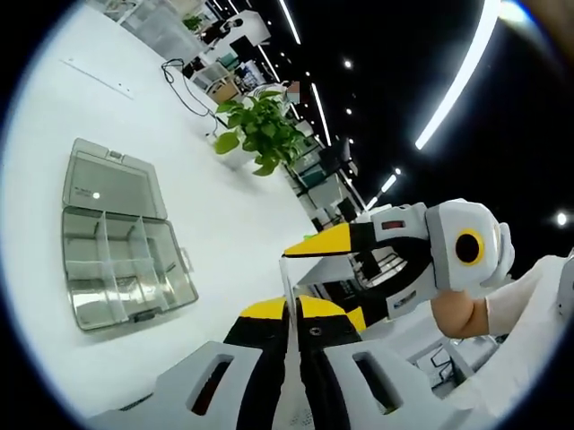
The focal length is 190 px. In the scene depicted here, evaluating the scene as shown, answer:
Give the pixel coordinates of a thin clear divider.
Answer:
(285, 279)

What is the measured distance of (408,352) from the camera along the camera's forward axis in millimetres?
1302

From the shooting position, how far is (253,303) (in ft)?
1.174

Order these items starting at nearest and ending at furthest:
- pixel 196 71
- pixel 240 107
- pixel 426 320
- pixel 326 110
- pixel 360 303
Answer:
pixel 360 303 → pixel 240 107 → pixel 426 320 → pixel 196 71 → pixel 326 110

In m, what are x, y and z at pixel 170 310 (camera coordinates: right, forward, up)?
(-0.127, 0.150, -0.101)

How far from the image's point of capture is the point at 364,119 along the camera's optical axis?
375.3 cm

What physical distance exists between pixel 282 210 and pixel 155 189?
0.815 meters

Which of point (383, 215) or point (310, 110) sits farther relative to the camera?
point (310, 110)

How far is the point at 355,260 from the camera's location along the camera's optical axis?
3263mm

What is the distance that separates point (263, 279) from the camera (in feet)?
1.482

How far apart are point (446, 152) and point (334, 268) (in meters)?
2.719

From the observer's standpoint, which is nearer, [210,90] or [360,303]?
[360,303]

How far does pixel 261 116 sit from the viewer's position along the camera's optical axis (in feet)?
1.911

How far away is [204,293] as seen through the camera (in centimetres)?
26.0

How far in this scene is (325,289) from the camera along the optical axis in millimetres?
2873

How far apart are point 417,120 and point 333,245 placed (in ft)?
11.339

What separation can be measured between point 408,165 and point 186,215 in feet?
13.679

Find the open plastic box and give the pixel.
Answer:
[100,305]

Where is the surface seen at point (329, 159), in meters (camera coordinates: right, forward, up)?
(0.402, 1.904, 0.582)
